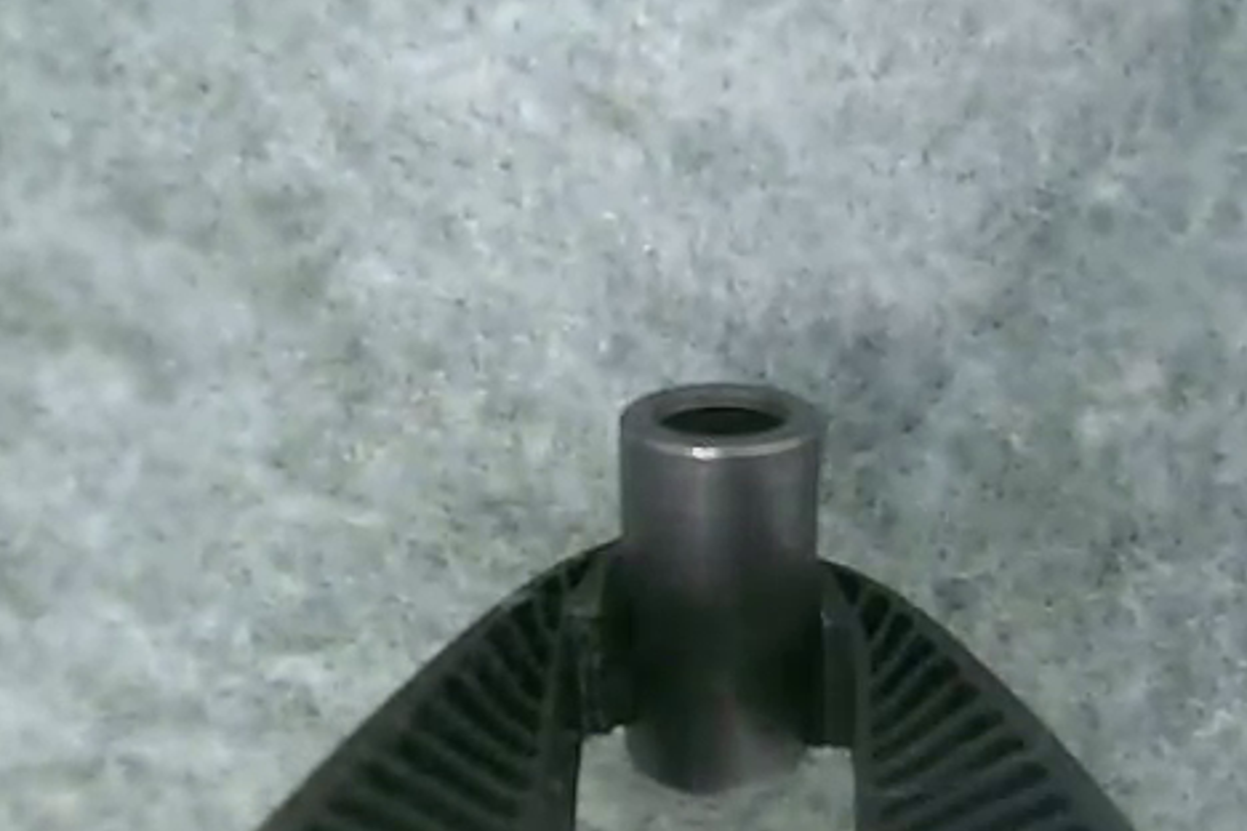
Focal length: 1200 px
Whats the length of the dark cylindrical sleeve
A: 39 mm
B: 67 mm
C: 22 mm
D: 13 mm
A: 39 mm
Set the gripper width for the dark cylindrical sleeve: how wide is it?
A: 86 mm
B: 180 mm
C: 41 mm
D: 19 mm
D: 19 mm
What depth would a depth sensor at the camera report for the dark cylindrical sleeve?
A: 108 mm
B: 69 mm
A: 108 mm
